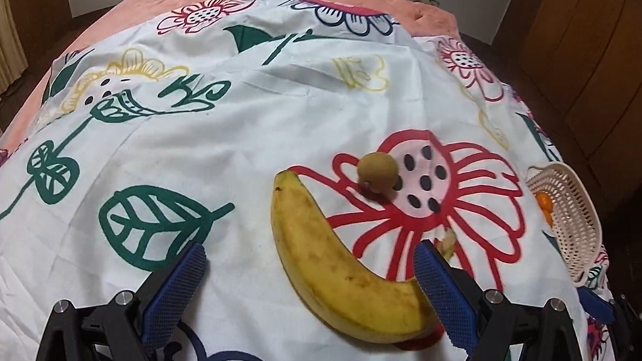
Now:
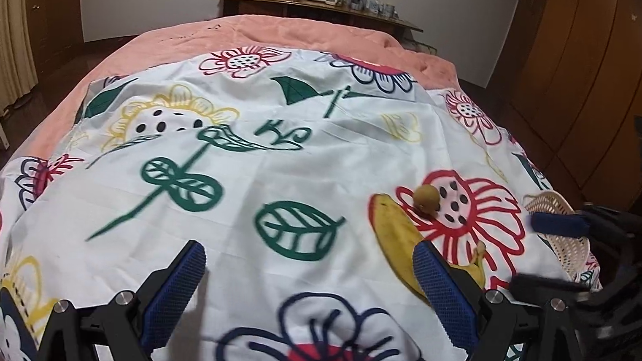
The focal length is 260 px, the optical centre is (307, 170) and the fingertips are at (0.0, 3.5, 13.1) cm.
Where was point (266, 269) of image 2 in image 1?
[105, 276]
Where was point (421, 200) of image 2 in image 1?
[366, 175]
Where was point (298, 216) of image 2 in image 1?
[153, 207]
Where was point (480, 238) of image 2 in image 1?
[458, 233]
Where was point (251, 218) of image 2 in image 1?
[97, 210]
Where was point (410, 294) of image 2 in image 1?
[317, 326]
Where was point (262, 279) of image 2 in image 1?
[99, 289]
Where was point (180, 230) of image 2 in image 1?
[36, 226]
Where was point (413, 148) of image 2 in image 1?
[374, 99]
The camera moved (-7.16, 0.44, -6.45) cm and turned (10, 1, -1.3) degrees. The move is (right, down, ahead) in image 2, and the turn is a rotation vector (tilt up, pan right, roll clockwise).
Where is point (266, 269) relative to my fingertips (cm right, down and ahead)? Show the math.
In image 1: (105, 276)
Lens distortion: too large to triangulate
Estimated depth ≈ 13.6 cm
Right of the camera ≈ -2.3 cm
Down from the camera ≈ 5.5 cm
Offset = (right, down, depth) − fingertips = (-2.3, 5.5, 13.6) − (0.0, 3.5, 13.1) = (-2.3, 2.0, 0.5) cm
Would closing now pinch that exact spot? no
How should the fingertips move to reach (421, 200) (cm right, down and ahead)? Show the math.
In image 1: (366, 175)
Lens distortion: too large to triangulate
Estimated depth ≈ 22.4 cm
Right of the camera ≈ 10.6 cm
Down from the camera ≈ 2.8 cm
Offset = (right, down, depth) − fingertips = (10.6, 2.8, 22.4) − (0.0, 3.5, 13.1) = (10.6, -0.7, 9.3) cm
Would closing now pinch that exact spot? no
